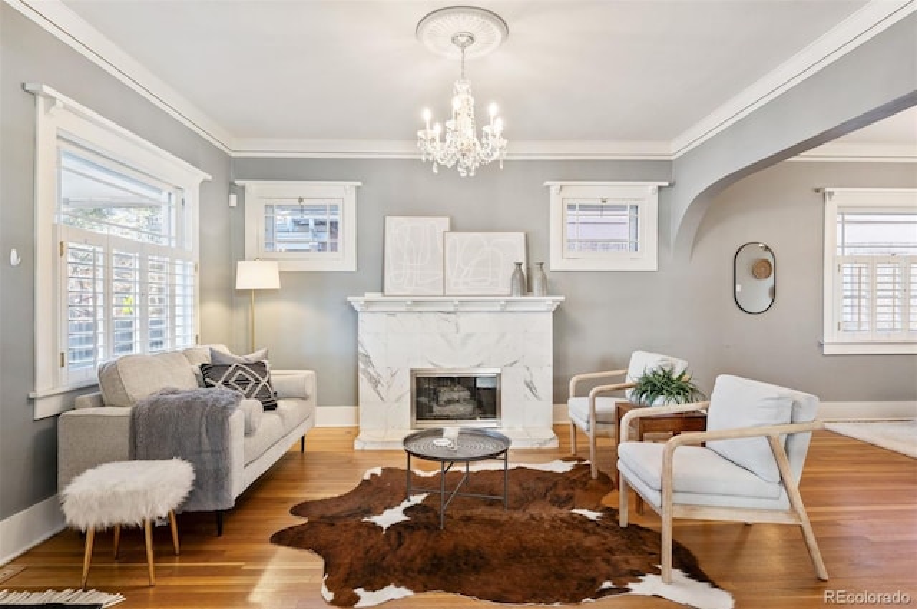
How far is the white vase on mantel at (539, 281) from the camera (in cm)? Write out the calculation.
Edges: (539, 261), (539, 296)
Physical size ≈ 34.5 cm
Size in the image = 296 - 261 = 35 px
Focal length ≈ 460 px
Distance = focal length · physical size / size in the image = 460 · 34.5 / 35 = 453.4 cm
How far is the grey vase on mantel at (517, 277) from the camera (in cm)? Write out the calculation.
Edges: (518, 262), (518, 296)
Physical size ≈ 33.9 cm
Size in the image = 296 - 262 = 34 px
Distance = focal length · physical size / size in the image = 460 · 33.9 / 34 = 458.6 cm
